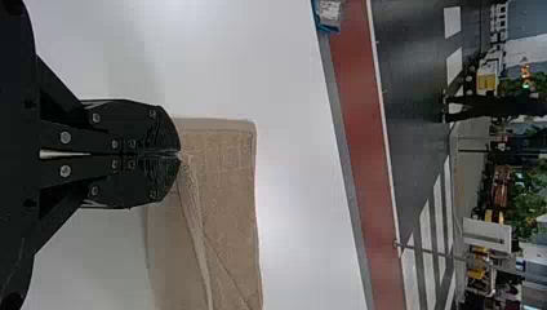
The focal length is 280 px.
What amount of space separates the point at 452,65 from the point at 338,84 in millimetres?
5141

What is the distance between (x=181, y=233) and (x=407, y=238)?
400.0 cm

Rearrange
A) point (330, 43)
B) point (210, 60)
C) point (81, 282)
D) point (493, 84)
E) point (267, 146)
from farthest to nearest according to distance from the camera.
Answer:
1. point (493, 84)
2. point (330, 43)
3. point (267, 146)
4. point (210, 60)
5. point (81, 282)

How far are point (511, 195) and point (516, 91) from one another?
10.772 ft

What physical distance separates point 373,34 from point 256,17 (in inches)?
107.33

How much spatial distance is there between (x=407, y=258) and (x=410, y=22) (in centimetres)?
314.2

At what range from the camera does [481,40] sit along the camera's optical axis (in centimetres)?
887.9

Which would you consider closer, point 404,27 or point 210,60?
point 210,60

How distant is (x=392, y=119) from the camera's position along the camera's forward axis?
3.200 meters

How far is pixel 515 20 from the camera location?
8.663m

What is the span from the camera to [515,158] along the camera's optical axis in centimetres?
867.5

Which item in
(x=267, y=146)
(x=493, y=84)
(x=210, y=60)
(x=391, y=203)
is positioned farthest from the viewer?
(x=493, y=84)

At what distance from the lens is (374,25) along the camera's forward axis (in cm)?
277.3

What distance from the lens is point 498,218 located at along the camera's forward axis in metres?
7.764

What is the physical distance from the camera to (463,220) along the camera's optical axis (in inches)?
259.50

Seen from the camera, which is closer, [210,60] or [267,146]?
[210,60]

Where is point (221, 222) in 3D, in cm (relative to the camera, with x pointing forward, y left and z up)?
(36.1, 6.8, -8.9)

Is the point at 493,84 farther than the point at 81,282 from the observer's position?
Yes

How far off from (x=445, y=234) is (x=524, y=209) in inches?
183.77

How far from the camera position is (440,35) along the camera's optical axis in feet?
16.501

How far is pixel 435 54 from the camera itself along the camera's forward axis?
4711mm

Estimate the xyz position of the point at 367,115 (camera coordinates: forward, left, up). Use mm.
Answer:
(2666, -892, 365)

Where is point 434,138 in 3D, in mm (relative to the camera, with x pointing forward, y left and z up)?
(4771, -2756, 257)
